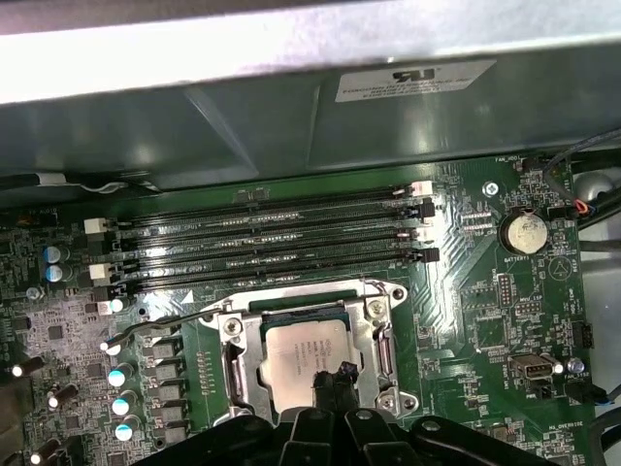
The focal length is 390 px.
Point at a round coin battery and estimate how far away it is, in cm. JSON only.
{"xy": [528, 233], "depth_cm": 18.8}
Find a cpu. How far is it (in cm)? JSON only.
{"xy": [296, 350], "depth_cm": 18.4}
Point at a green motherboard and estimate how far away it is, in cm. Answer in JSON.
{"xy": [465, 291], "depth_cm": 19.4}
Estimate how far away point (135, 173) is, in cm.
15.6
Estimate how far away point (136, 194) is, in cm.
18.7
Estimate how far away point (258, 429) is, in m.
0.10
